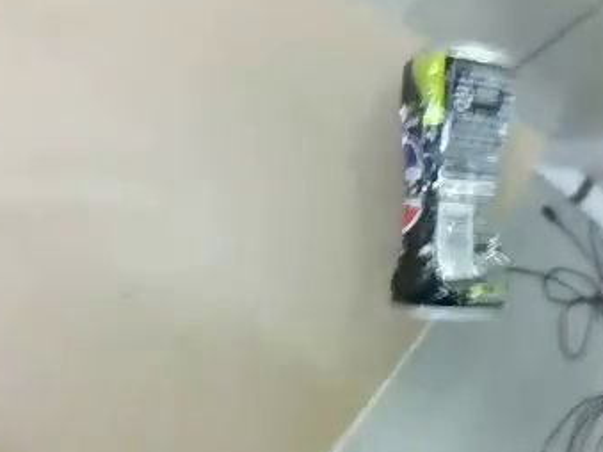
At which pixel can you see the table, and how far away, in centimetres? (48, 134), 29.1 centimetres
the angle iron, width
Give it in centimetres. Not in view.
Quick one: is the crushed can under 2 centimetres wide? No.
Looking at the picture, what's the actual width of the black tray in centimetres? Can't see any black tray.
